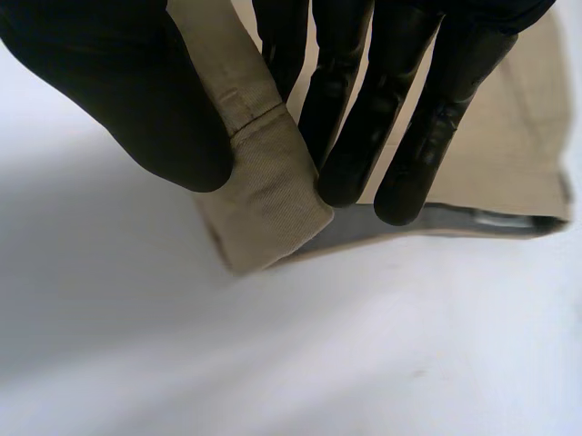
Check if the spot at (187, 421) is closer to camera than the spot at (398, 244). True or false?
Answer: True
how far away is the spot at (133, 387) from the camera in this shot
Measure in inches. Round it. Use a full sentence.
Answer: In this image, the depth of the spot at (133, 387) is roughly 7 in.
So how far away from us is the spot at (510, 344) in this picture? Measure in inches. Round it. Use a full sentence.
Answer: The z-distance from the camera to the spot at (510, 344) is 11 in.
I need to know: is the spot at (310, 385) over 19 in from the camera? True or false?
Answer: False
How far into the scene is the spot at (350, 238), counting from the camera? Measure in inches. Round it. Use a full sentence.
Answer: The spot at (350, 238) lies at roughly 9 in from the camera.
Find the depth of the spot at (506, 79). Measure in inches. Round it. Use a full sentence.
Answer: Looking through the camera, the spot at (506, 79) is about 14 in away.
